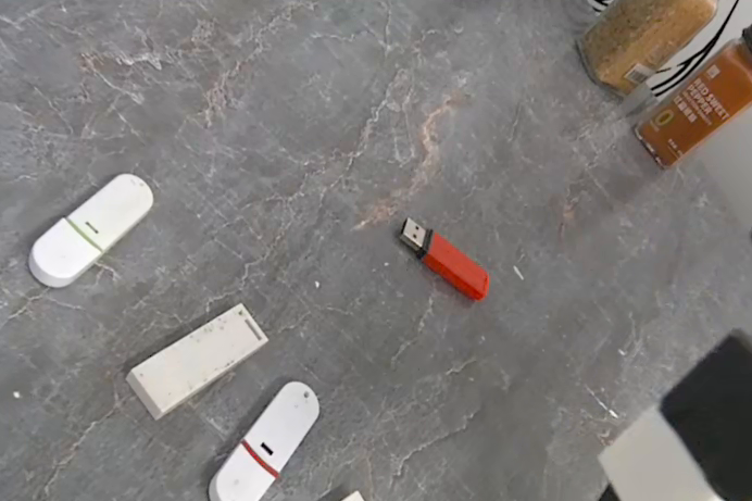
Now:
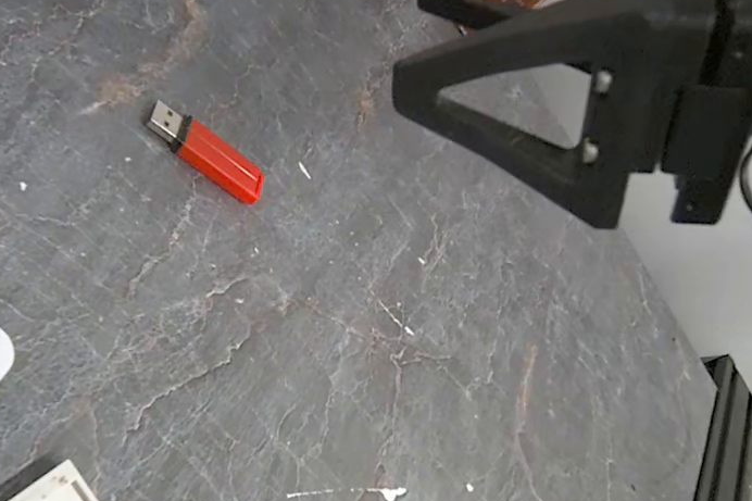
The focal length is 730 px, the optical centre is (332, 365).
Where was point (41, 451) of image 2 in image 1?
[335, 484]
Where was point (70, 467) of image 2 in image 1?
[358, 498]
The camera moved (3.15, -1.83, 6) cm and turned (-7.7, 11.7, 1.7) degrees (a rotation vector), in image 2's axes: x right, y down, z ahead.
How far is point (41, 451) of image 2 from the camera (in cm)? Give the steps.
Same point in image 1: (335, 484)
Lens distortion: small, but non-square pixels can throw off triangulation
Estimated depth ≈ 21.9 cm
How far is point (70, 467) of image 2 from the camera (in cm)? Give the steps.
Same point in image 1: (358, 498)
Lens distortion: small, but non-square pixels can throw off triangulation
Estimated depth ≈ 21.5 cm
